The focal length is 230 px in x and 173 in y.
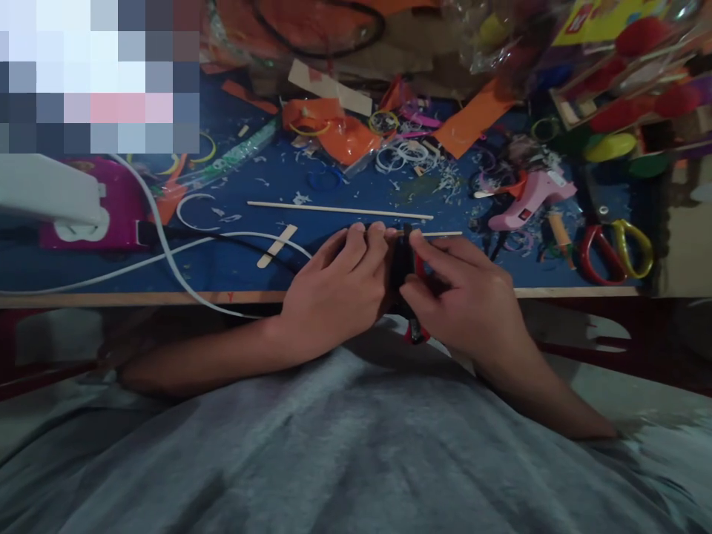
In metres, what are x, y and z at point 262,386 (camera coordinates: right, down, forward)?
(-0.082, 0.138, 0.195)

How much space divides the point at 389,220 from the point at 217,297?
0.676 feet

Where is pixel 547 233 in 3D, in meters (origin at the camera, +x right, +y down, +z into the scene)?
(0.226, -0.052, 0.305)

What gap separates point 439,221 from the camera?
271mm

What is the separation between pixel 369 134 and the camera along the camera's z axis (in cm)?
23.8

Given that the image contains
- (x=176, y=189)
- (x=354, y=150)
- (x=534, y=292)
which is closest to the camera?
(x=176, y=189)

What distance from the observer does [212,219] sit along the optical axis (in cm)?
21.6

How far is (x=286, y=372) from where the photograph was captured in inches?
8.46

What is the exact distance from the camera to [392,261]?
0.248 m

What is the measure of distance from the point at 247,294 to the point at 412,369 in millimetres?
205

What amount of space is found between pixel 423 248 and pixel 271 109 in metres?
0.236

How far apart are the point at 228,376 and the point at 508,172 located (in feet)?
1.359

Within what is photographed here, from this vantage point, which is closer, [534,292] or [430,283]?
[430,283]

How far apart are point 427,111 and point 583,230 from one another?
26.6 cm

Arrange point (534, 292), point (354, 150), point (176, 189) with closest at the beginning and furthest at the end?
1. point (176, 189)
2. point (354, 150)
3. point (534, 292)

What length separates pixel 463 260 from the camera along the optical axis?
0.207 metres

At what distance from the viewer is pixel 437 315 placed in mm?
193

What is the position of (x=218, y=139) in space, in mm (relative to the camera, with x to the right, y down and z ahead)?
(-134, -163, 219)

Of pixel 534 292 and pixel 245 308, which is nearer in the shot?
pixel 245 308

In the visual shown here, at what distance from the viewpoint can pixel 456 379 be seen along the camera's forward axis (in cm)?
23.9

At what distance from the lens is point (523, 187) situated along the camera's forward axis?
281 millimetres

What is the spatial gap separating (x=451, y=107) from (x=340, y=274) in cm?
28.5

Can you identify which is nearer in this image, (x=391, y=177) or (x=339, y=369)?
(x=339, y=369)
